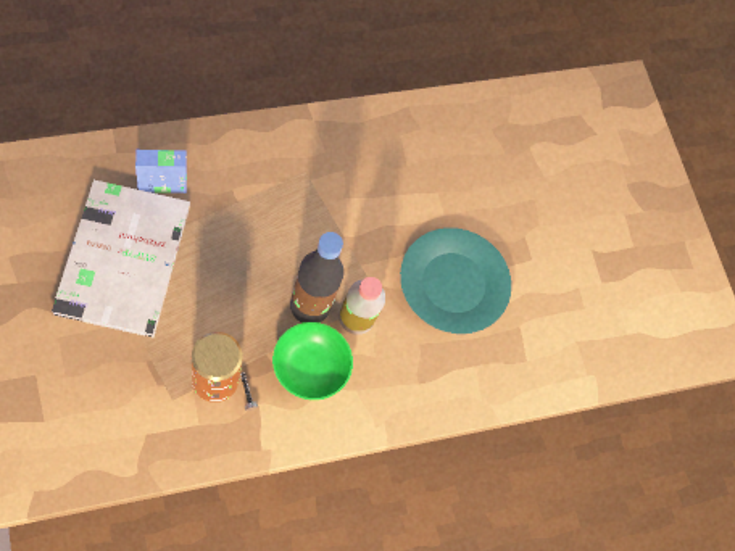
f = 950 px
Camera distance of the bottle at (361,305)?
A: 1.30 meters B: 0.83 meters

A

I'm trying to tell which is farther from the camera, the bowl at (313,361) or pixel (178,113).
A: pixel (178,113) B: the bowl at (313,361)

A

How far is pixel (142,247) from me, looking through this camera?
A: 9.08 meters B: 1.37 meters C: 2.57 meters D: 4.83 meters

B

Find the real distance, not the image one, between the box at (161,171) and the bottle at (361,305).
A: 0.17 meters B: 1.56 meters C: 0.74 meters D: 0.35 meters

D

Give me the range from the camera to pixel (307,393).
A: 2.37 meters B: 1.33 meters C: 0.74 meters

B

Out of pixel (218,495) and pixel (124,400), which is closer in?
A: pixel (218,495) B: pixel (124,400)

B

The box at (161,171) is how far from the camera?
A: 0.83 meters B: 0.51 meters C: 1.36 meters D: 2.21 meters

C

